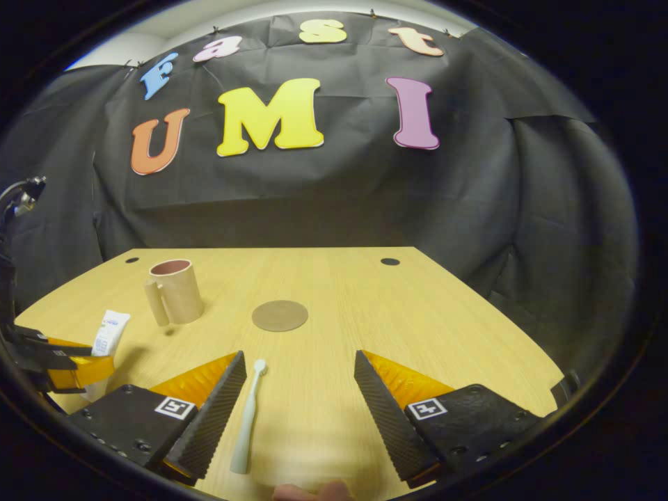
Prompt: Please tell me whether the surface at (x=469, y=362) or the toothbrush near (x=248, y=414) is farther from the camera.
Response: The surface at (x=469, y=362) lies farther out.

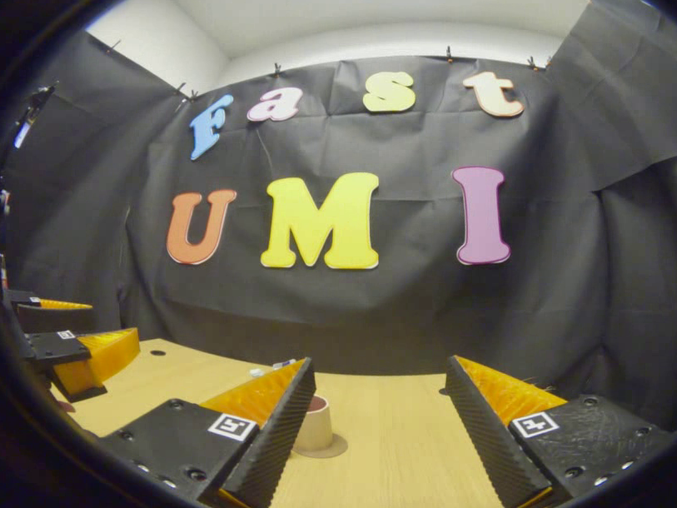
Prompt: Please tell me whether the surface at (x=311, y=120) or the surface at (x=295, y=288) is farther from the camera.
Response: The surface at (x=311, y=120) lies farther out.

